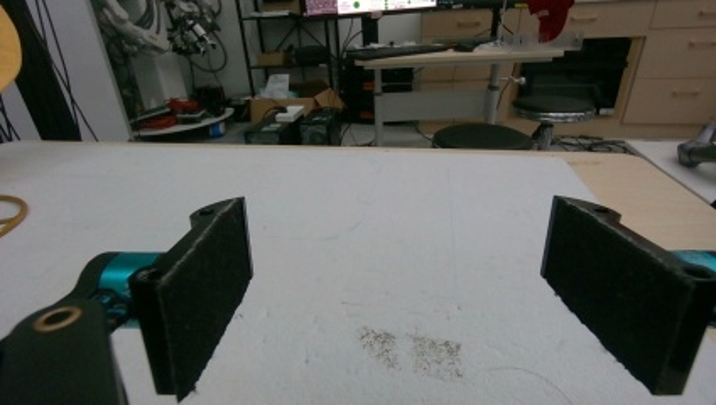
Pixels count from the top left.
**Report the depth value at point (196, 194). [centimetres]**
approx. 35.9 centimetres

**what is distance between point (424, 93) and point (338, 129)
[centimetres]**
approx. 57.4 centimetres

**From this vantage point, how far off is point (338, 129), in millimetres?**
approx. 2189 millimetres

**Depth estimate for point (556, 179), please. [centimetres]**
approx. 35.1 centimetres

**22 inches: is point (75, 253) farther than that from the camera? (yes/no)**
no

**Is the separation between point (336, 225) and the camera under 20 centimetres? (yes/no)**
no

